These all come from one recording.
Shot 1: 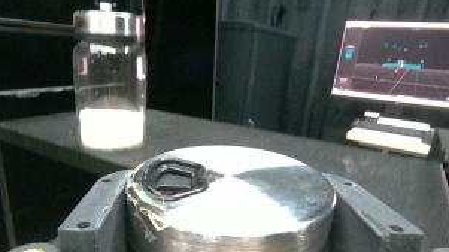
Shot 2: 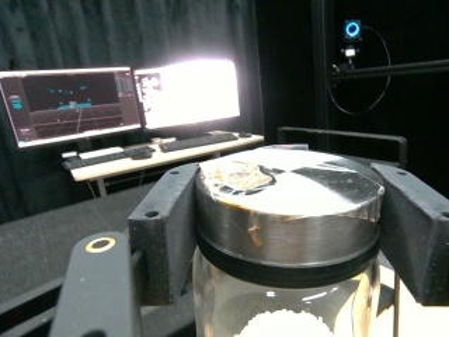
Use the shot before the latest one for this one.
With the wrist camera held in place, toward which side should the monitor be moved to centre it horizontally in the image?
left
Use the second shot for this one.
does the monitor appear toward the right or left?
left
